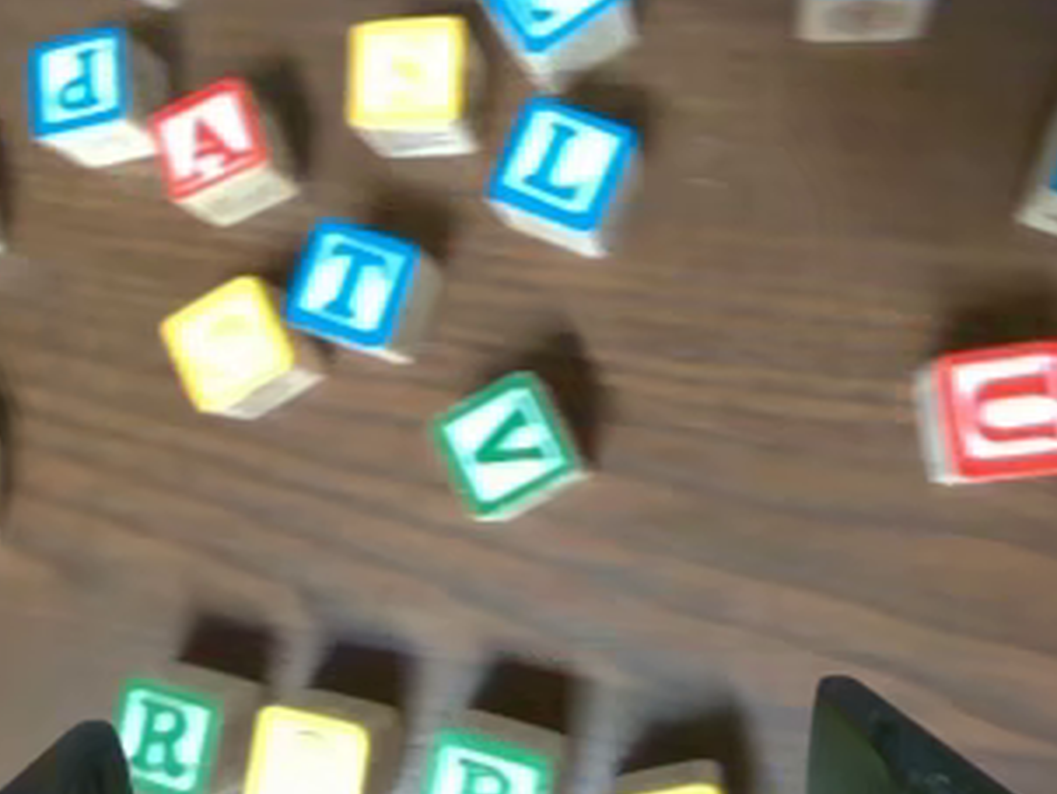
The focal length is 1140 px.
Input: If columns are counted from the image's left edge, is the yellow block at pixel (302, 771)'s column number minus the green cube at pixel (498, 435)'s positive or negative? Format: JSON
Output: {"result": "negative"}
Input: Which piece, right or left, would the green cube at pixel (498, 435) land in if the picture were sliced top to bottom at a point between the yellow block at pixel (302, 771) and the green cube at pixel (498, 435)? Format: JSON
Output: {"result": "right"}
Input: When a scanner sweeps this picture from top to bottom, does it reach the yellow block at pixel (302, 771) earlier than the green cube at pixel (498, 435)? Format: JSON
Output: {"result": "no"}
